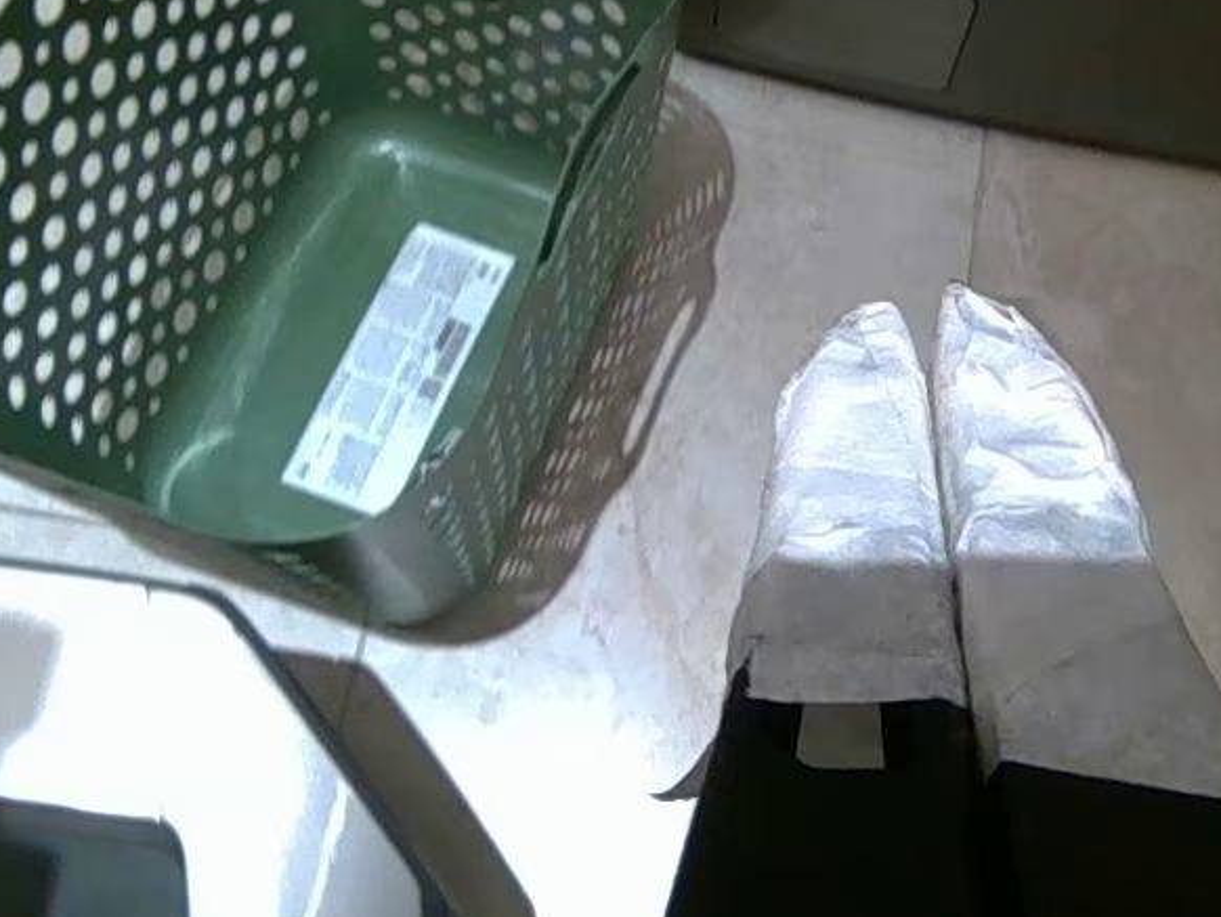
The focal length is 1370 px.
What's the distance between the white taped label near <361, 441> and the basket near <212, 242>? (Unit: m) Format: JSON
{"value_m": 0.148}
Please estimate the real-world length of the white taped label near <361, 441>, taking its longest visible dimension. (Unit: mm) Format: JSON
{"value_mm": 194}
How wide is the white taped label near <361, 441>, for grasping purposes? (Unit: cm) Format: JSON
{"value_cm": 7.1}
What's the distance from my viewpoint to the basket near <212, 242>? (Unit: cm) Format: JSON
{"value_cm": 81.7}
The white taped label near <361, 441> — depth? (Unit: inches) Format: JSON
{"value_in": 33.6}
